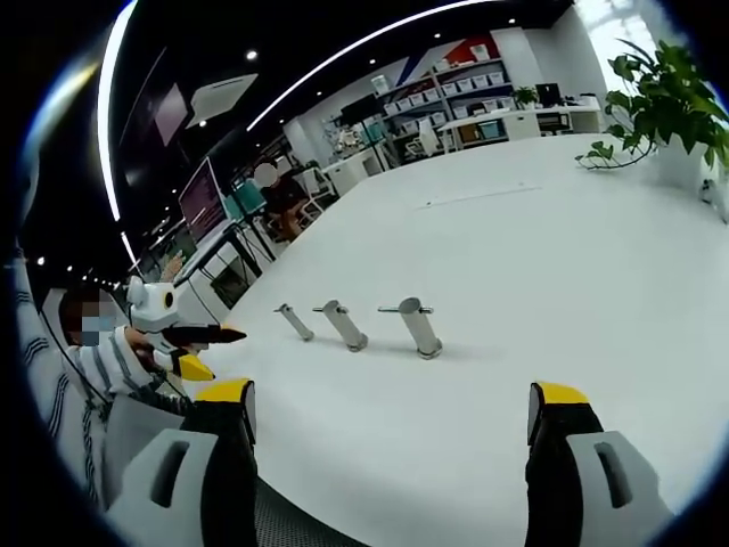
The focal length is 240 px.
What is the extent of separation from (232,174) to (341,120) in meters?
4.34

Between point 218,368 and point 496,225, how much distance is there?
565mm

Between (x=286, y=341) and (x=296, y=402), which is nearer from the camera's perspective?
(x=296, y=402)

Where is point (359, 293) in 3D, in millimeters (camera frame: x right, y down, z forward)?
(-32, 23, 366)

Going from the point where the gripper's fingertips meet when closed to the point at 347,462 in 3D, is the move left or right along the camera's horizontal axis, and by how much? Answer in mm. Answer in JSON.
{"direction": "left", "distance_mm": 33}

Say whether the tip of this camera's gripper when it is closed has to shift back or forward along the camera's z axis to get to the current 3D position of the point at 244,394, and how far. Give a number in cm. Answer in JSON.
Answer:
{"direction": "back", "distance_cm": 4.9}

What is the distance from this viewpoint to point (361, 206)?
751 millimetres

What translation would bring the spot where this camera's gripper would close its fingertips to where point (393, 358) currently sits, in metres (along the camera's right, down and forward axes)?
(0.009, 0.022, 0.118)

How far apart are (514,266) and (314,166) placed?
3.66 metres

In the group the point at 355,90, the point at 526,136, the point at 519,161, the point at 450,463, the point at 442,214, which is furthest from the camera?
the point at 355,90

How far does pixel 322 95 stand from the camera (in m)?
4.42

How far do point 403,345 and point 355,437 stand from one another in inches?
4.28

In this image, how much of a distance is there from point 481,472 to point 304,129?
6.63m

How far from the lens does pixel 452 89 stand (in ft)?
11.63

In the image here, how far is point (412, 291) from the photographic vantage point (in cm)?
31.7

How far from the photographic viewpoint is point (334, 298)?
385 mm

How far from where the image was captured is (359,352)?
0.885 feet

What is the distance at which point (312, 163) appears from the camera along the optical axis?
3698mm

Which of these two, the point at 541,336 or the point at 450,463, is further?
the point at 541,336

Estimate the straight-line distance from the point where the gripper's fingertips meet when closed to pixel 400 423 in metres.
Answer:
0.09

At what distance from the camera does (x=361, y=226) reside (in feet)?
1.97

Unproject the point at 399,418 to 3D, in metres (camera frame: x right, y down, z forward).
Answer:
(0.016, 0.123, 0.185)

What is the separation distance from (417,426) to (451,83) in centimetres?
533.4

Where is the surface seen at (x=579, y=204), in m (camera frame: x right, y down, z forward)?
(0.343, -0.128, 0.297)

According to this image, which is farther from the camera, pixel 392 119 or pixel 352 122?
pixel 392 119

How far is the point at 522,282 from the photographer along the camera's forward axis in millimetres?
245

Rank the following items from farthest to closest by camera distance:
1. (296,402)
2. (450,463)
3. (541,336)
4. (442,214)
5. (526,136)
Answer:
(526,136) → (442,214) → (296,402) → (541,336) → (450,463)
